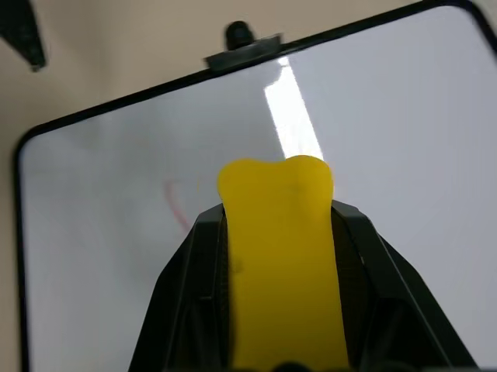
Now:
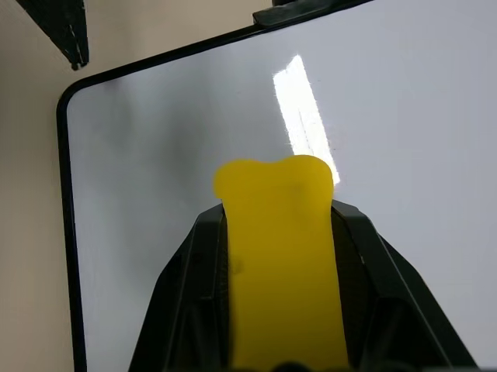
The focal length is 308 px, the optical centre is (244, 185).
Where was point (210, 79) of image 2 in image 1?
[164, 123]
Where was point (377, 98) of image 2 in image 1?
[326, 139]
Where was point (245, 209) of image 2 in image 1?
moved
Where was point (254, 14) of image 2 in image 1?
[207, 59]
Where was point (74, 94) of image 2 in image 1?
[29, 139]
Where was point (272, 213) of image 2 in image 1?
moved
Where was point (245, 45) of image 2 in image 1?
[198, 89]
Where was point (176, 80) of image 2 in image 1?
[131, 125]
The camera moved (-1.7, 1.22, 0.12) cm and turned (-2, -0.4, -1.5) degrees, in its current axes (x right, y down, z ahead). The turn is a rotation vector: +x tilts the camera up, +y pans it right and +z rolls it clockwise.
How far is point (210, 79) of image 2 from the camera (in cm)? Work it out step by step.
In image 1: (164, 123)
Lens distortion: small
Without the rotation = (164, 123) rotated by (2, 0.4, 1.5) degrees = (167, 110)
Shift in x = 167 - 210 = -43 px
Pixels from centre = 167 - 244 = -77 px
Depth = (focal length · move right - pixels from centre · move ahead) / shift = (308 · (-1.7) - (-77) · 0.12) / (-43) = (-523.6 - (-9.24)) / (-43) = -514.36 / (-43) = 12.0 cm
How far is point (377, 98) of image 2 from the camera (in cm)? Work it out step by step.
In image 1: (326, 139)
Lens distortion: small
Without the rotation = (326, 139) rotated by (2, 0.4, 1.5) degrees = (330, 130)
Shift in x = 330 - 377 = -47 px
Pixels from centre = 330 - 244 = 86 px
Depth = (focal length · move right - pixels from centre · move ahead) / shift = (308 · (-1.7) - 86 · 0.12) / (-47) = (-523.6 - 10.32) / (-47) = -533.92 / (-47) = 11.4 cm
